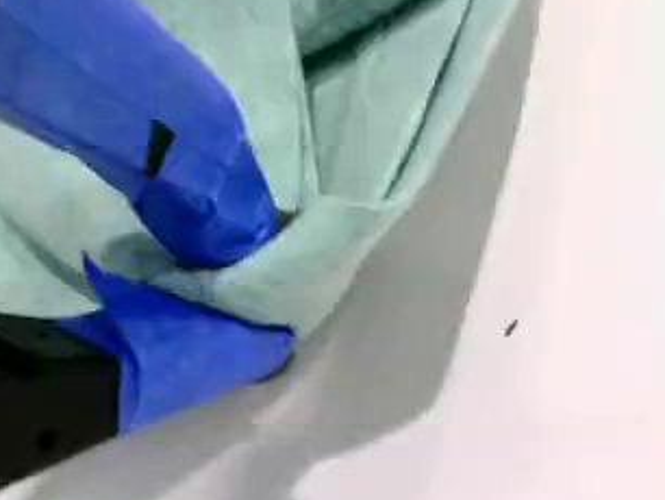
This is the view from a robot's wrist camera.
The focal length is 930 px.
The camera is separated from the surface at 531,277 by 15.9 cm.
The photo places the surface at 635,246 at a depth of 15.5 cm.
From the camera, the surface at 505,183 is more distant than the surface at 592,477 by 2.9 cm.
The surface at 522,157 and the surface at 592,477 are 6.5 cm apart.
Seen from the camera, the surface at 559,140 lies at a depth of 16.9 cm.
